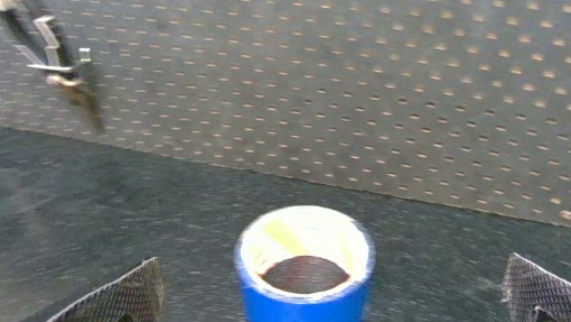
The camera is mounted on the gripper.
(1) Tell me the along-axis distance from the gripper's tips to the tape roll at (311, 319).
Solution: The tape roll at (311, 319) lies ahead of the gripper tips, along the gripper axis, by 7.4 centimeters.
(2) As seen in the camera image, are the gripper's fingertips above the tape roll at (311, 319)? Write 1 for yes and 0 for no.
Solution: 1.
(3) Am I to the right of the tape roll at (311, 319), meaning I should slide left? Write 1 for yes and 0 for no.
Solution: 1
